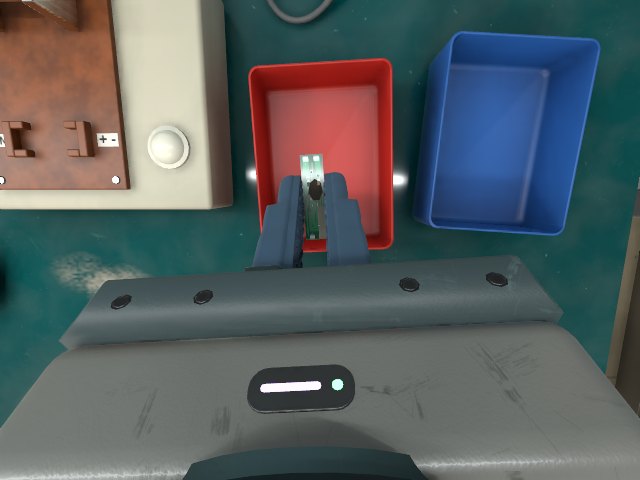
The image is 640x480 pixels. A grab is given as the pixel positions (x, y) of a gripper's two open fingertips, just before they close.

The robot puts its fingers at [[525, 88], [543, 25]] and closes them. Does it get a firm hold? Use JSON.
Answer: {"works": true}

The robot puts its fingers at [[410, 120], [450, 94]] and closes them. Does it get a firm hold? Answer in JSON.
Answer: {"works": false, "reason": "off_balance"}

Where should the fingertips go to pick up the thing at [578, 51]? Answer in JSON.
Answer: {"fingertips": [[518, 150], [580, 155]]}

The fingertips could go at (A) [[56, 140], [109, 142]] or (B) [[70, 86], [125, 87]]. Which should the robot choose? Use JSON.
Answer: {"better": "A", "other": "misses"}

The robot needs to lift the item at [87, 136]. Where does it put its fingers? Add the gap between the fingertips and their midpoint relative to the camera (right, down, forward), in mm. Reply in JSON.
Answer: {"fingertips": [[55, 140], [109, 140]], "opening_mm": 38, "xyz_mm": [-170, -71, 213]}

